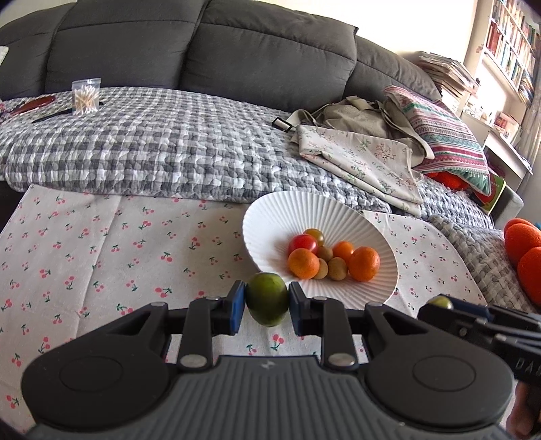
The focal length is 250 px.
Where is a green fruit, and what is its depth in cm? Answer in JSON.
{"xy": [266, 294], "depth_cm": 13.3}
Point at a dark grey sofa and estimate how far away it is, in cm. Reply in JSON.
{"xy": [202, 44], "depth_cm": 67.1}
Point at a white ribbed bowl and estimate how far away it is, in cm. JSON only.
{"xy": [270, 210], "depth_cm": 35.0}
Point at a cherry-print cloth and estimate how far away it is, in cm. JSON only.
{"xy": [101, 257], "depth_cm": 25.2}
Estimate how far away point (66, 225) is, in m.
0.266
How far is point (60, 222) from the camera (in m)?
0.265
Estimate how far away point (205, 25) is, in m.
0.659
